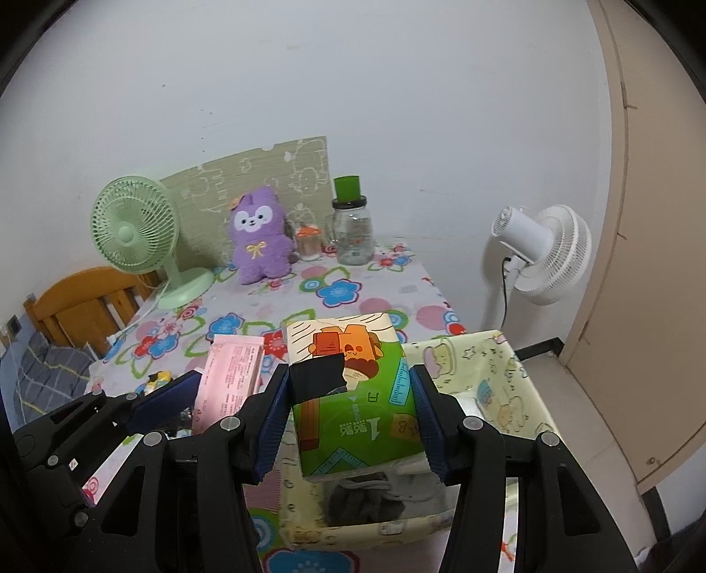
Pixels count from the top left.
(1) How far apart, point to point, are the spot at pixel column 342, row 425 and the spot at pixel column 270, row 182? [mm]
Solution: 638 mm.
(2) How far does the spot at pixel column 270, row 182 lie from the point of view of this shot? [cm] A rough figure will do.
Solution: 60 cm.
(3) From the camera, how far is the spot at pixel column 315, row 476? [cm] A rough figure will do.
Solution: 8 cm.
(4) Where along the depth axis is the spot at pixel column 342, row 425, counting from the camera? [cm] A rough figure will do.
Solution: 9 cm.
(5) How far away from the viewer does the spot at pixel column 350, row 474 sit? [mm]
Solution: 89 mm.
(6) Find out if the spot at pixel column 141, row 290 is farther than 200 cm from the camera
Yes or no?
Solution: No.
